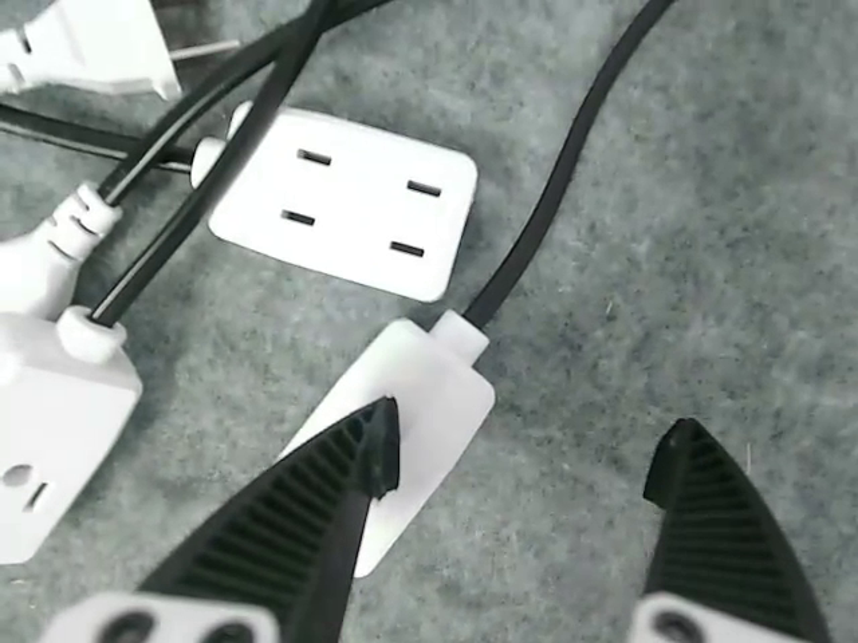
Teleop here, how wide is the corded white block @ 353,201 so I can set the jaws?
Options: 2.9 cm | 4.9 cm
Answer: 2.9 cm
How long is the corded white block @ 353,201 physically?
Options: 17.9 cm | 8.8 cm | 4.3 cm | 2.1 cm
Answer: 4.3 cm
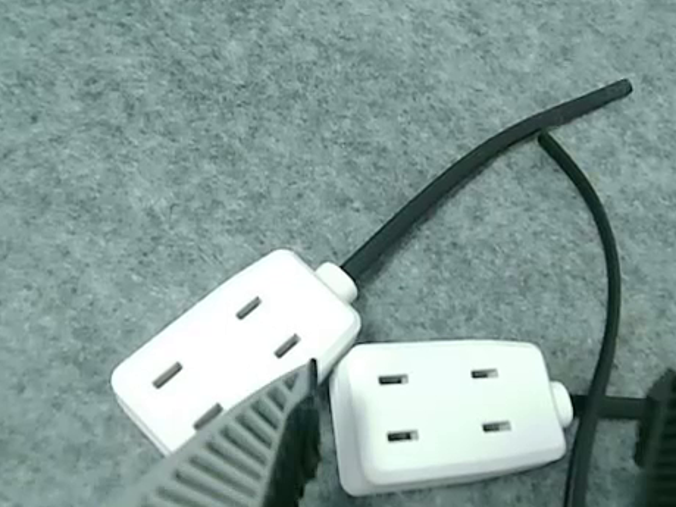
Teleop here, how wide is the white plug @ 428,413 so I can set the jaws?
Options: 3.0 cm | 6.2 cm | 8.8 cm | 4.3 cm
Answer: 3.0 cm
